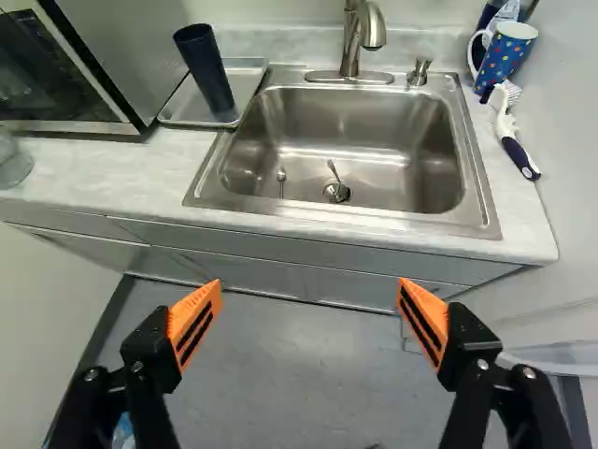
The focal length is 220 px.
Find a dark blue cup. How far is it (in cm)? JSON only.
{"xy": [193, 39], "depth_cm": 46.8}
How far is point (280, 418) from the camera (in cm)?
100.0
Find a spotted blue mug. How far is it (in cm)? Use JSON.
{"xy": [514, 39], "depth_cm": 46.6}
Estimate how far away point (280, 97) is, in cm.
69.5
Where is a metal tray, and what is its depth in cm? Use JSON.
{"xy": [188, 109], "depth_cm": 63.7}
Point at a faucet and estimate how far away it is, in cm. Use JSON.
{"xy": [364, 19], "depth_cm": 41.9}
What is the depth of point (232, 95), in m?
0.616
